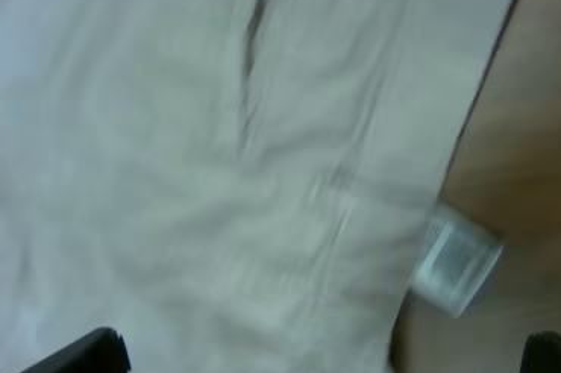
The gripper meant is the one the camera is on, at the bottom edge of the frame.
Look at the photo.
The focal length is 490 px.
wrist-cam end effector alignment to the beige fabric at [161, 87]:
8.9 centimeters left, 0.4 centimeters up
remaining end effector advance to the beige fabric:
19.1 centimeters
